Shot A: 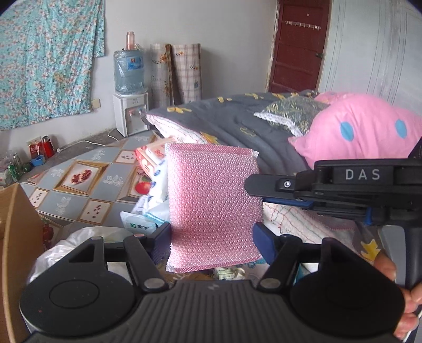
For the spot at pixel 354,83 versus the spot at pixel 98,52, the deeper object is the spot at pixel 354,83.
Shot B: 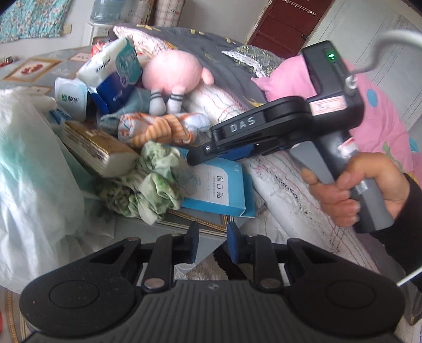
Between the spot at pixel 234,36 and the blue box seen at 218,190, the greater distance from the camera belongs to the spot at pixel 234,36.
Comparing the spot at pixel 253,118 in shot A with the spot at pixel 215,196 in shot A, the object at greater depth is the spot at pixel 253,118 in shot A.
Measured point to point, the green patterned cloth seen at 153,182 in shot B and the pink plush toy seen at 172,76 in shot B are 192 millimeters apart.
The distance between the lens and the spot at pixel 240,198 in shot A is 169 millimeters.
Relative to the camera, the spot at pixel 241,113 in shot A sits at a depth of 699 millimeters.
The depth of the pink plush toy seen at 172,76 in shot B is 270 millimeters.
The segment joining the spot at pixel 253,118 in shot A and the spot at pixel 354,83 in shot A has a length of 2047 millimeters.
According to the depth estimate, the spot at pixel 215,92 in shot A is 2190 millimeters from the camera.
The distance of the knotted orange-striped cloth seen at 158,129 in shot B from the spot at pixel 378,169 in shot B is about 235 millimeters.
